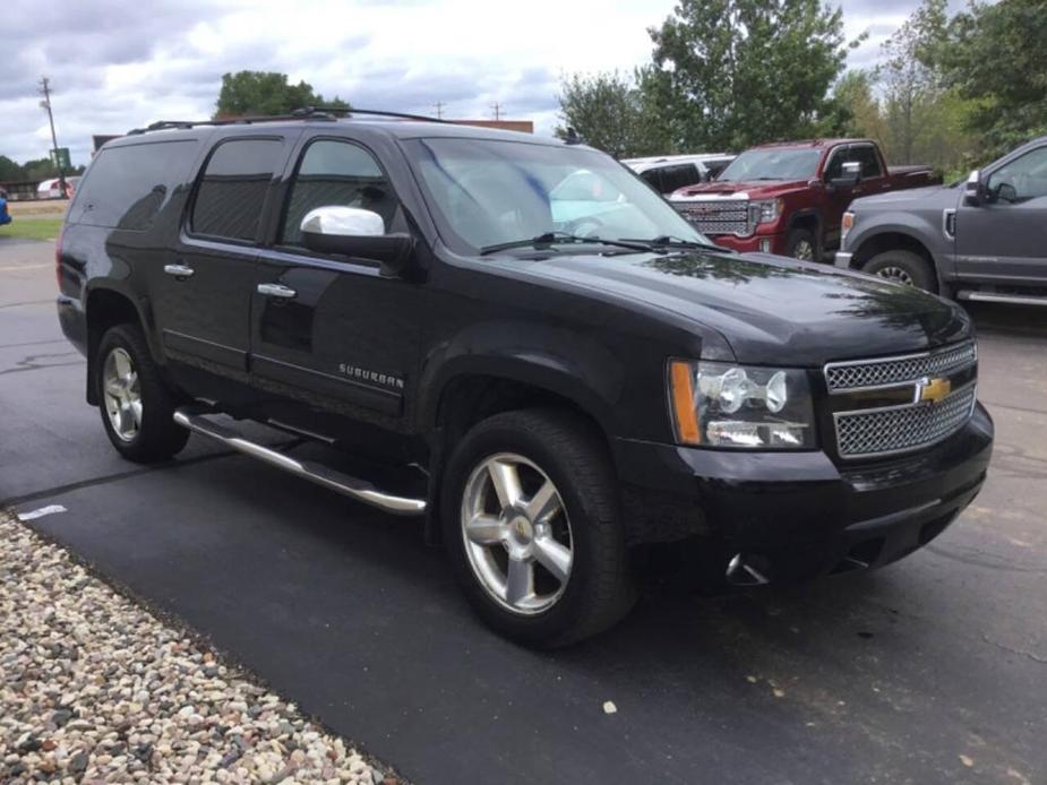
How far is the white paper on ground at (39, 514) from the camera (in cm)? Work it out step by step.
Edges: (18, 519), (64, 506)
Actual size ~ 24.7 cm
Apparent size = sqrt((64 - 18)**2 + (519 - 506)**2) = 48 px
Focal length ~ 980 px
Distance = focal length * actual size / apparent size = 980 * 24.7 / 48 = 504.3 cm
